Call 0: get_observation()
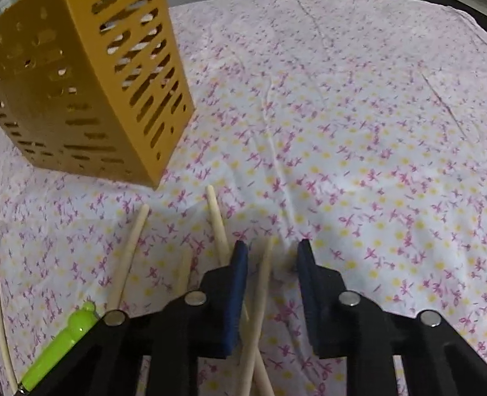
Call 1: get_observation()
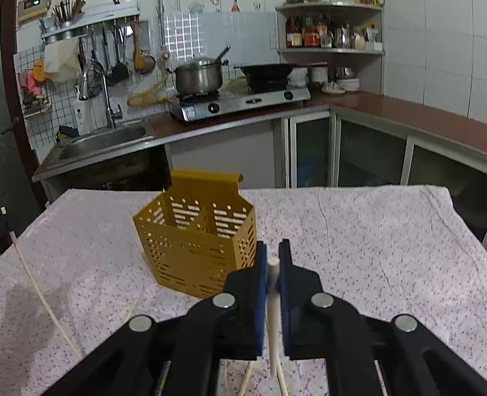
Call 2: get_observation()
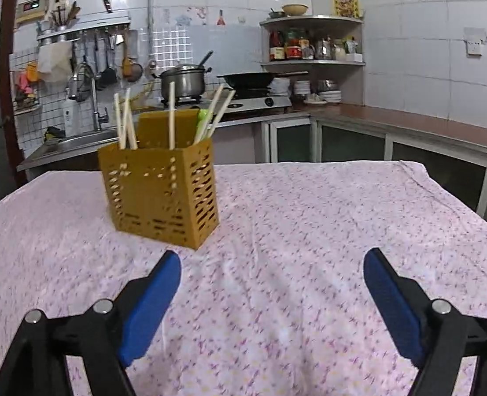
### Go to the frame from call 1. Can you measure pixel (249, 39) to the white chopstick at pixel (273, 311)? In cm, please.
I get 184.9 centimeters.

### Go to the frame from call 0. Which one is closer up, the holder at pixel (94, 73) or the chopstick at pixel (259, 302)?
The holder, it seems.

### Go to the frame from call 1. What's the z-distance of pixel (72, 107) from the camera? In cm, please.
Somewhere near 129.7 centimeters.

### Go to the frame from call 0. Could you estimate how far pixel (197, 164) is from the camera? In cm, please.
Around 16.4 centimeters.

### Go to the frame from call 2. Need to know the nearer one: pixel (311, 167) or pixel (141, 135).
Pixel (141, 135), I think.

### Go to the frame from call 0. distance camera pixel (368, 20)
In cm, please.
The depth is 24.3 centimeters.

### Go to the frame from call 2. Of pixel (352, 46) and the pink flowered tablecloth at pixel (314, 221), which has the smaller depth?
The pink flowered tablecloth at pixel (314, 221) is closer to the camera.

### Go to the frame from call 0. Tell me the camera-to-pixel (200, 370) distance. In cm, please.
Maybe 10.6 centimeters.

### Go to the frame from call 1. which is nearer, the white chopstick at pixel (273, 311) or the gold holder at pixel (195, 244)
Should be the white chopstick.

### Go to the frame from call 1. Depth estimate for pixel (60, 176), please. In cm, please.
Somewhere near 97.7 centimeters.

